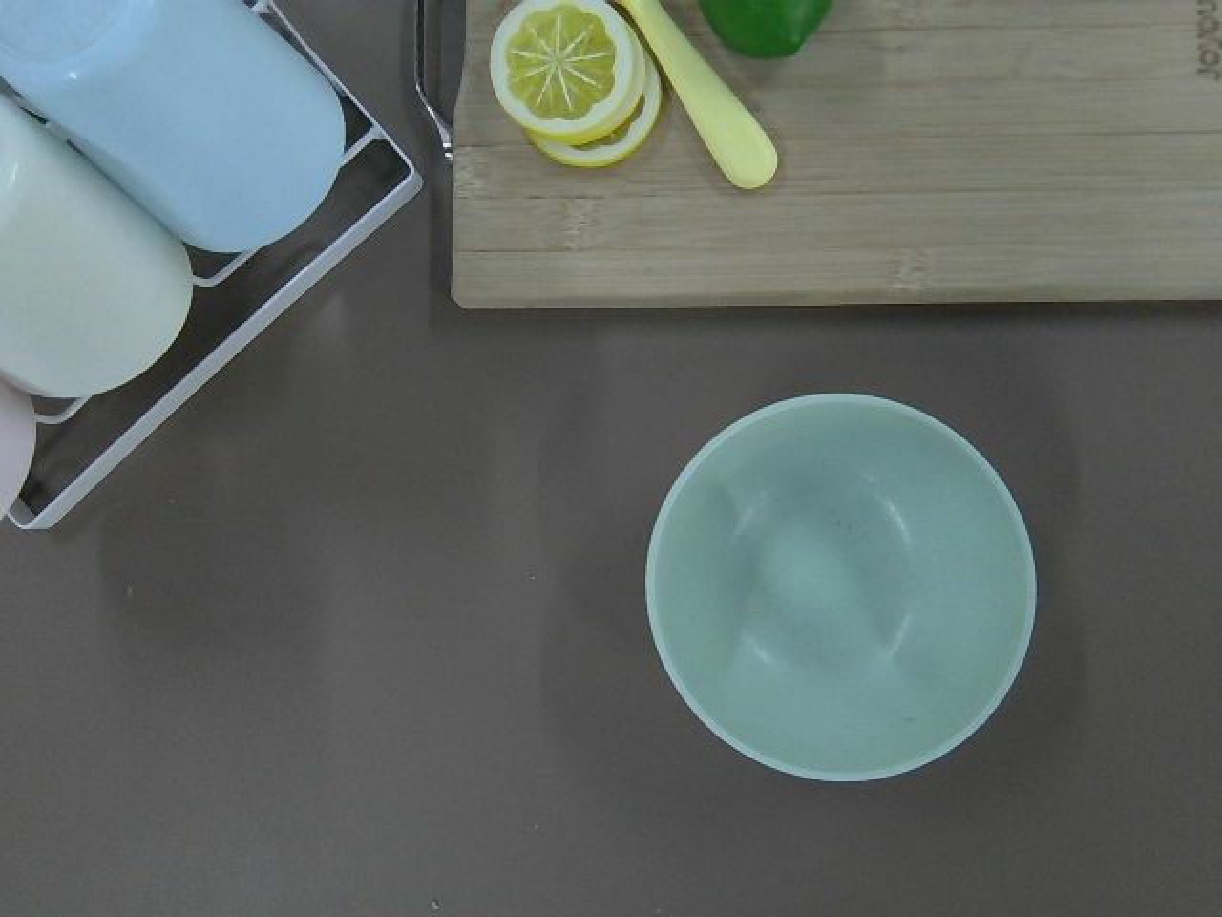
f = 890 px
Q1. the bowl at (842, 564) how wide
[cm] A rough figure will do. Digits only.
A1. 14

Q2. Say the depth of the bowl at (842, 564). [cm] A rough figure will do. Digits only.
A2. 37

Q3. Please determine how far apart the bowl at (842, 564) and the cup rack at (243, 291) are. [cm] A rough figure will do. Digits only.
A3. 28

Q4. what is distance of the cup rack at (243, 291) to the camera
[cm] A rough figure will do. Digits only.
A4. 39

